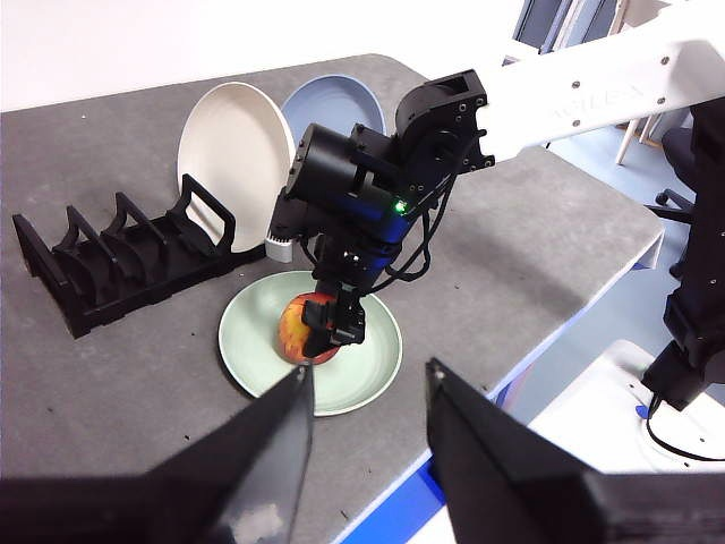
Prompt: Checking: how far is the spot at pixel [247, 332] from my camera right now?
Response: 56.5 cm.

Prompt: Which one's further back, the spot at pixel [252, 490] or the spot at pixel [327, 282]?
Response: The spot at pixel [327, 282].

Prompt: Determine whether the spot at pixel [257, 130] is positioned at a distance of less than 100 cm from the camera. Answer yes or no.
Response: Yes.

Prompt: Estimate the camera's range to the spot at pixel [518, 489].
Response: 7.3 cm.

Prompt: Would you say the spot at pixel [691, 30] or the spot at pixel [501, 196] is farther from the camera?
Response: The spot at pixel [501, 196].

